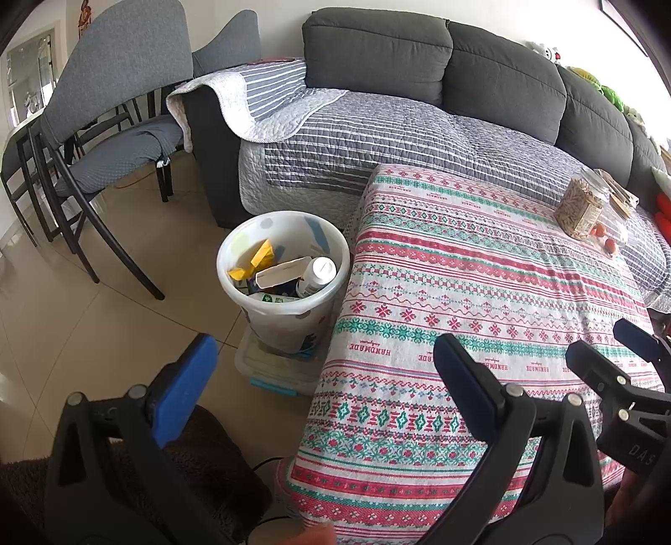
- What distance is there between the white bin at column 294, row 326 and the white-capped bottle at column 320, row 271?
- 94 mm
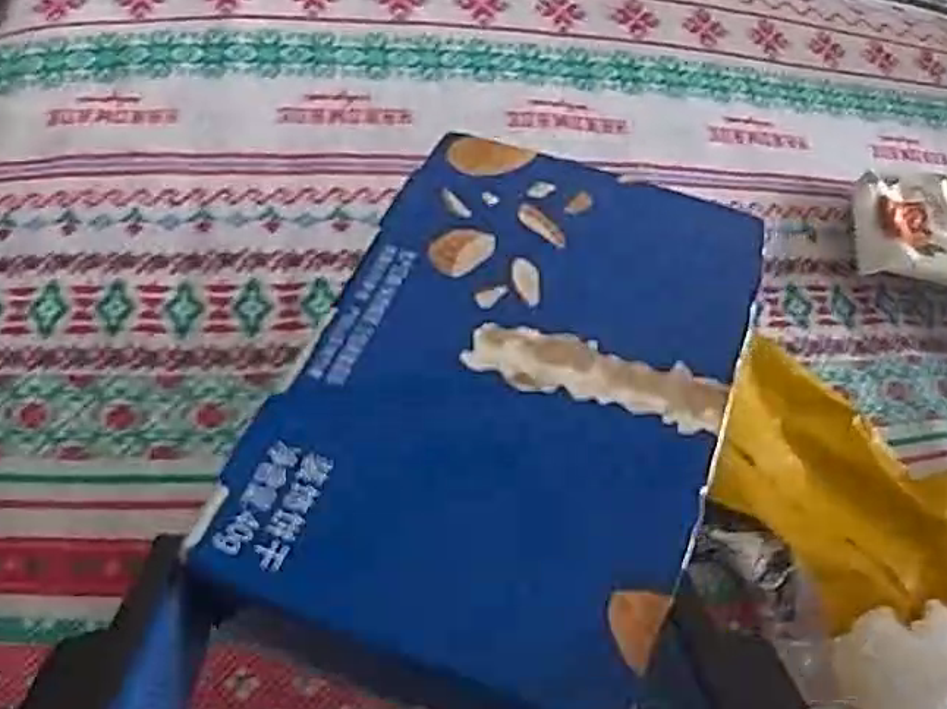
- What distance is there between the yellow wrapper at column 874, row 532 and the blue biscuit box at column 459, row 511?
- 152 mm
